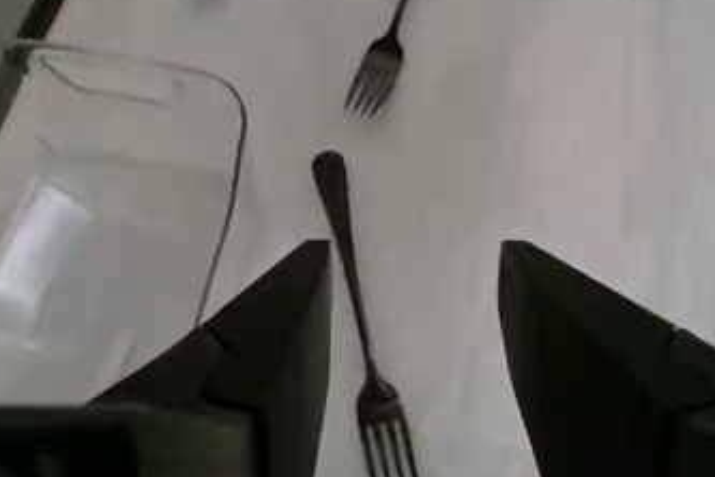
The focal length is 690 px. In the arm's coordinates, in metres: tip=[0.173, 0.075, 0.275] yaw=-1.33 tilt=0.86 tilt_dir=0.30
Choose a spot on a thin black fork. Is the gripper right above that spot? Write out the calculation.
Thin black fork: at (383, 428)
Where the gripper would land: (415, 447)
Gap right in the picture: about -0.016 m
Gap up in the picture: about 0.009 m
Picture right, in the arm's axes = (cos(yaw), sin(yaw)) = (cos(-1.33), sin(-1.33)) = (0.238, -0.971)
Picture up, in the arm's axes = (-sin(yaw), cos(yaw)) = (0.971, 0.238)
Move = gap right * picture right + gap up * picture up = -0.016 * (0.238, -0.971) + 0.009 * (0.971, 0.238) = (0.005, 0.018) m
New position = tip + move = (0.173, 0.075) + (0.005, 0.018) = (0.178, 0.093) m
Length of the move = sqrt(0.005^2 + 0.018^2) = 0.019 m
Lined up (within 0.02 m)? 0.019 < 0.02, so yes
